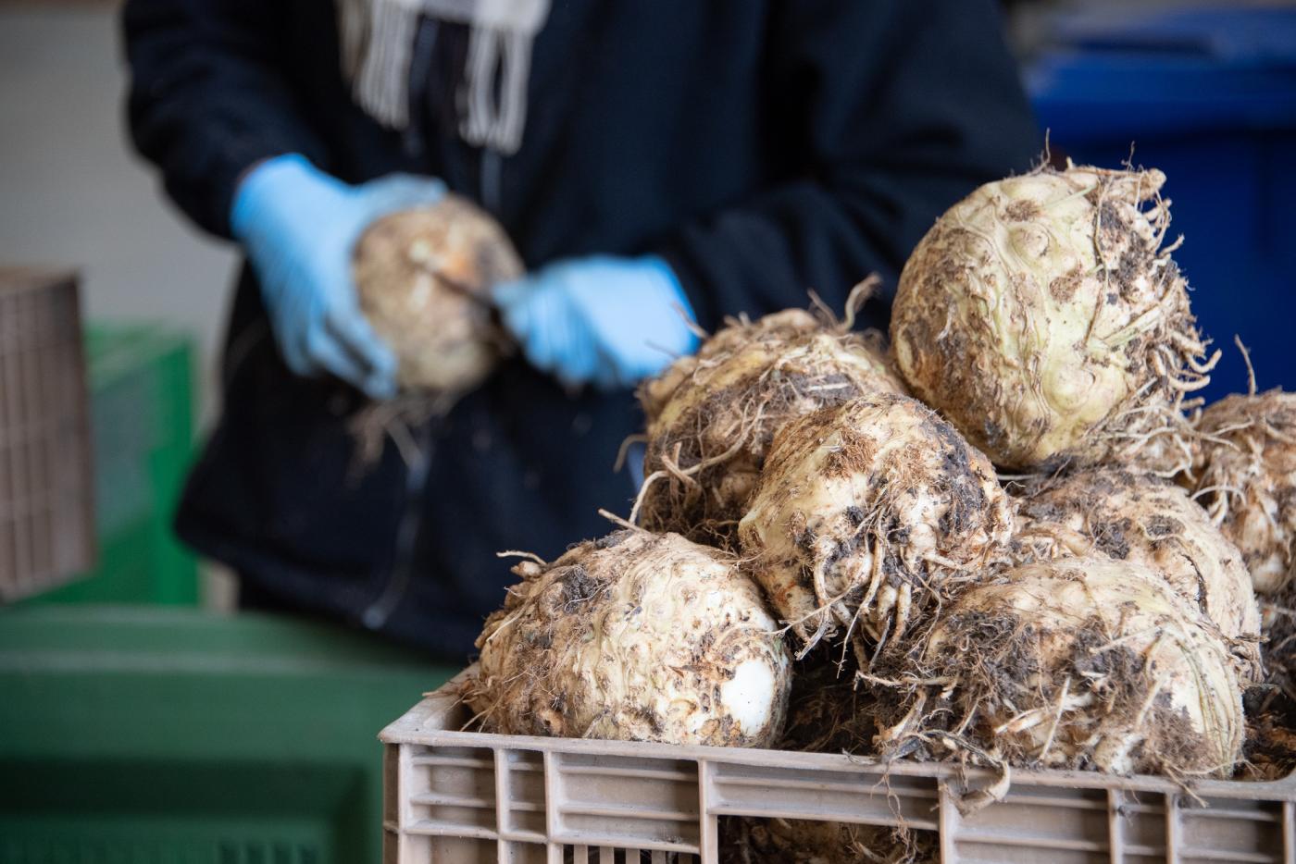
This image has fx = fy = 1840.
Depth reading at the root vegetable in hand near 427,297? Answer in a sentence. -> The range from the camera to the root vegetable in hand near 427,297 is 1.25 metres.
Estimate depth: the blue latex glove near 317,263. Answer in a sentence. -> Looking through the camera, the blue latex glove near 317,263 is about 1.30 metres away.
I'd like to know the width of the root vegetable in hand near 427,297. Answer in a sentence. -> The physical width of the root vegetable in hand near 427,297 comes out to 0.13 metres.
